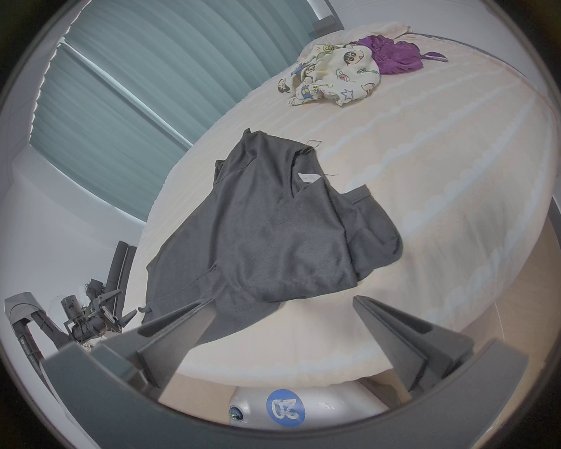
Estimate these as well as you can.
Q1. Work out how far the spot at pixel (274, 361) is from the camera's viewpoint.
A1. approx. 118 millimetres

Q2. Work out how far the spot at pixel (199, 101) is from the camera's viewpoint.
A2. approx. 1096 millimetres

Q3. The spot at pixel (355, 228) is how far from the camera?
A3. approx. 127 millimetres

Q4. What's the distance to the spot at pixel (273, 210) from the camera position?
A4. approx. 201 millimetres

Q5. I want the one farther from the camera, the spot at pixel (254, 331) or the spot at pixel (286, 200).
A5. the spot at pixel (286, 200)

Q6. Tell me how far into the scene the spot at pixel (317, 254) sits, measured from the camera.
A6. approx. 133 millimetres

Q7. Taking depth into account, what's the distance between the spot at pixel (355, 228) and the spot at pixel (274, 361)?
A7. approx. 150 millimetres

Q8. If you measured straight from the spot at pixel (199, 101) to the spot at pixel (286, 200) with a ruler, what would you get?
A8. approx. 1648 millimetres

